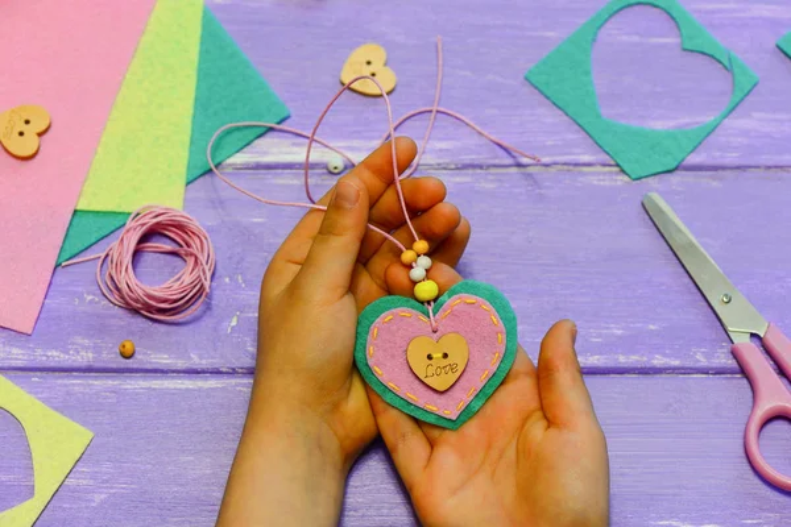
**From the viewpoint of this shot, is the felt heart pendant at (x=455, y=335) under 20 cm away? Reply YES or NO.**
NO

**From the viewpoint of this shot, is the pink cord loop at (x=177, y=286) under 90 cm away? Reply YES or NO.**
YES

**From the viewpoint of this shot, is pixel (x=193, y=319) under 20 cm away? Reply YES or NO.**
NO

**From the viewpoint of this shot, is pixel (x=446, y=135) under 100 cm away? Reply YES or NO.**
YES

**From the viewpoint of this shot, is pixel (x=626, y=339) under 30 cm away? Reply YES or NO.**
NO

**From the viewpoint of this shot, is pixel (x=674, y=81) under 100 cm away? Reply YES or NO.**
YES

